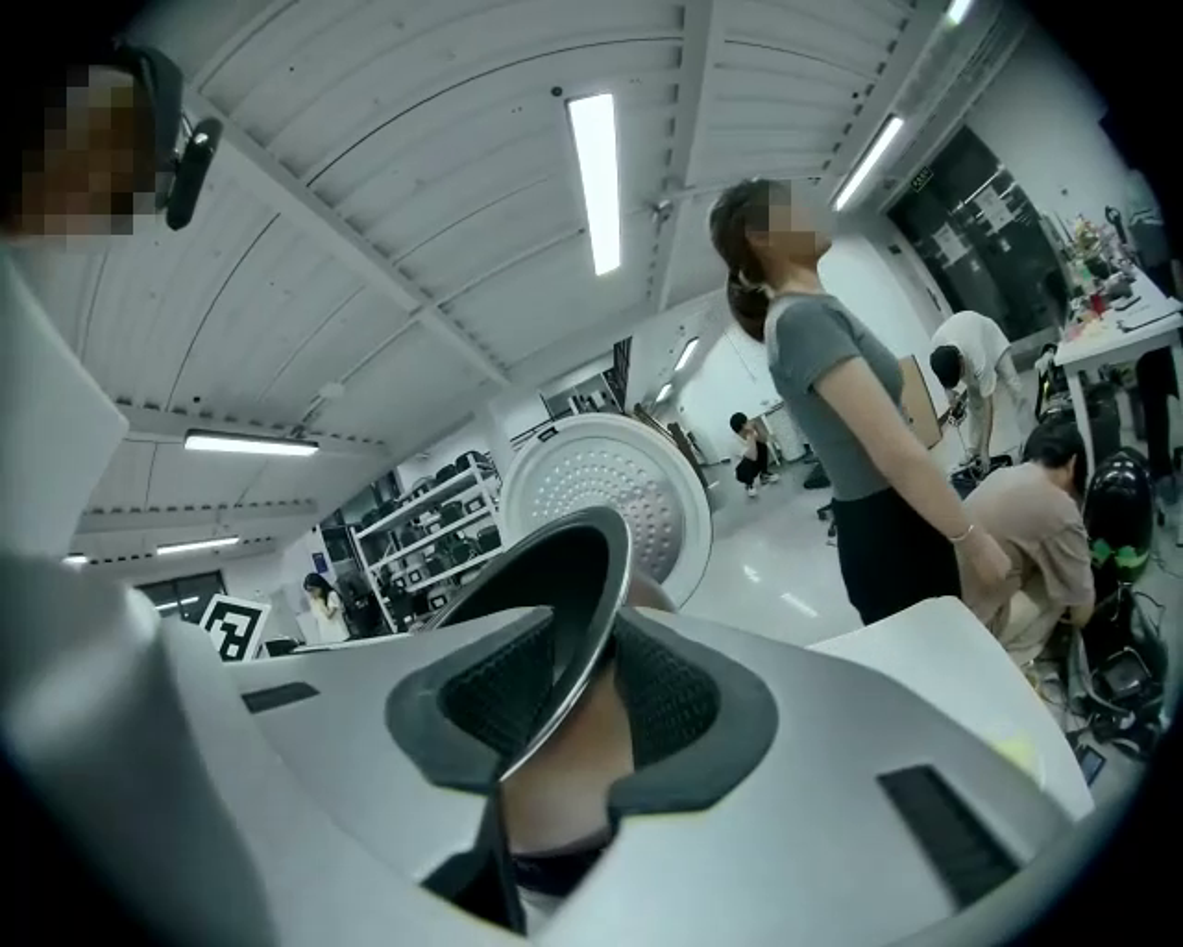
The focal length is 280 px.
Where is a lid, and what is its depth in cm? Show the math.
Pixel: (621, 485)
Endpoints: (512, 463), (713, 531)
Span in pixels = sqrt((713 - 512)**2 + (531 - 463)**2) = 212 px
Real span ~ 25.7 cm
Depth = focal length * real span / span in pixels = 280 * 25.7 / 212 = 33.9 cm
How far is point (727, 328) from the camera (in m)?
3.593
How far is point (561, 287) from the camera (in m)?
2.294
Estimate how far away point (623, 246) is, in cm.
206.0
